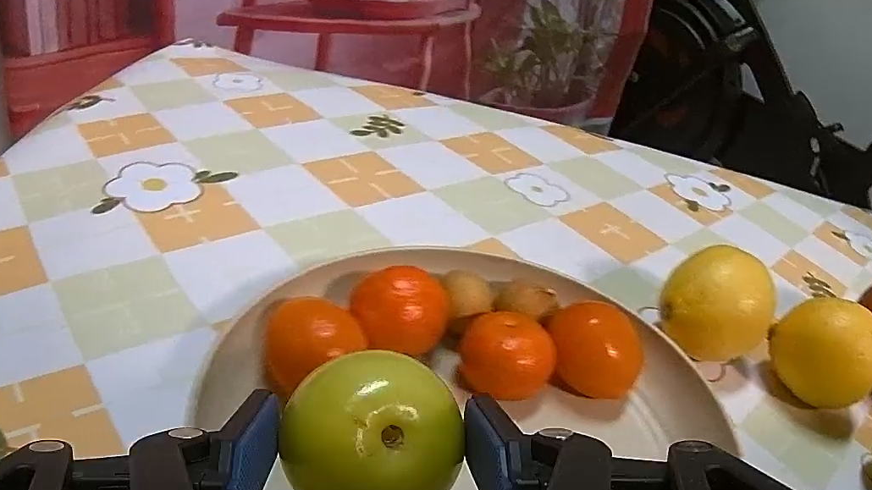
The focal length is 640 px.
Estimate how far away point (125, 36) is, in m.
0.69
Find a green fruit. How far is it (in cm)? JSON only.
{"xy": [373, 433], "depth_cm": 13.6}
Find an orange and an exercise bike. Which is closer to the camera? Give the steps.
Orange: at (505, 349), depth ≈ 22.6 cm
Exercise bike: at (684, 101), depth ≈ 129.4 cm
Compare the depths: 22.6 < 129.4
Closer to the camera: orange
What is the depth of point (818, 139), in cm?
91.8
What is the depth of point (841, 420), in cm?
25.4
